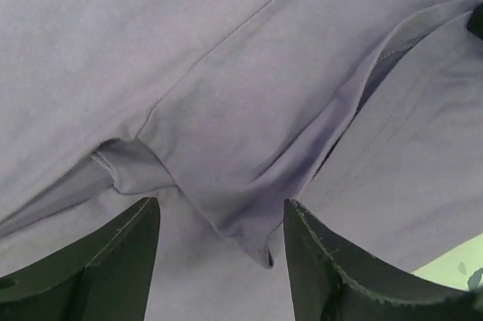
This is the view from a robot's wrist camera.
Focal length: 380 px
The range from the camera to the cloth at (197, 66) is 179 millimeters.
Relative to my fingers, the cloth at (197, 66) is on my left.
